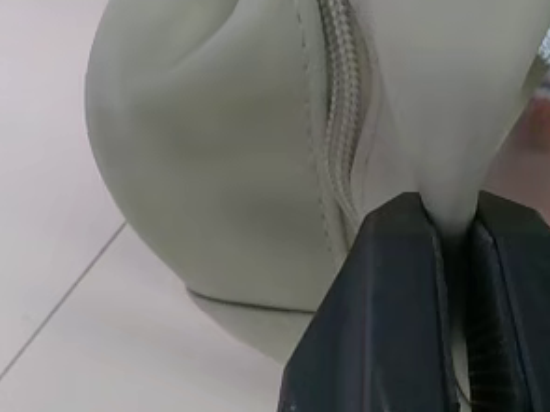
Okay, the point at <383, 88> versus the point at <107, 248>: which one's closer to the camera?
the point at <383, 88>
In this image, is the point at <455, 54> over 0.04 m away from the camera?
yes
I want to know how far the point at <308, 8> is from the camera.
0.097 m
